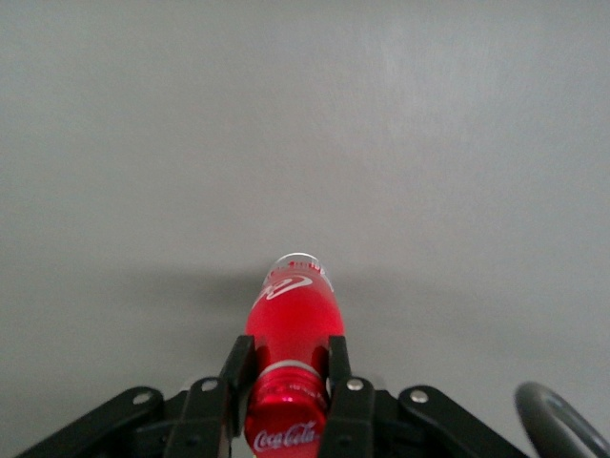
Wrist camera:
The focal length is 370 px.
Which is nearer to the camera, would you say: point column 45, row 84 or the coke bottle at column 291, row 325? the coke bottle at column 291, row 325
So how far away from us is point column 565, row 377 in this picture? approx. 367mm
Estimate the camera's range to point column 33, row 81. approx. 338mm
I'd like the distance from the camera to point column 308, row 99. approx. 334mm
